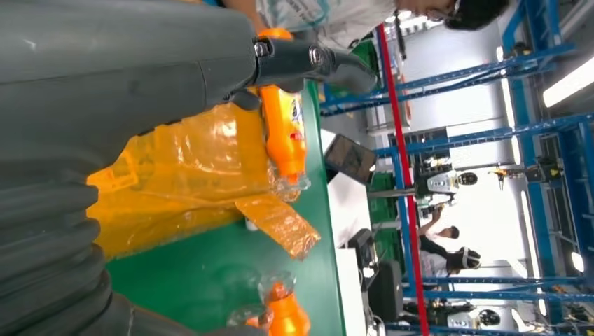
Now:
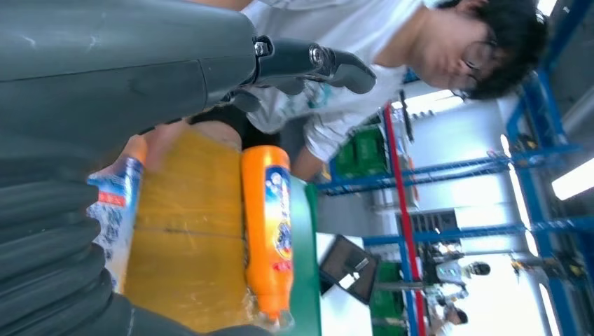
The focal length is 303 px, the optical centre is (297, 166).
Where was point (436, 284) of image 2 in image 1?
[427, 195]
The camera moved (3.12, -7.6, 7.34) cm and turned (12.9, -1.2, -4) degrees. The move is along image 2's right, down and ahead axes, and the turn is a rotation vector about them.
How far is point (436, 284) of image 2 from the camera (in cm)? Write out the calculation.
Match in image 1: (427, 195)
Lens distortion: small
Corrected for the turn = (427, 195) rotated by (-12.9, 1.2, 4) degrees = (437, 277)
Disparity in y = 277 - 284 = -7 px, too small to triangulate
Depth by eye ≈ 387.5 cm
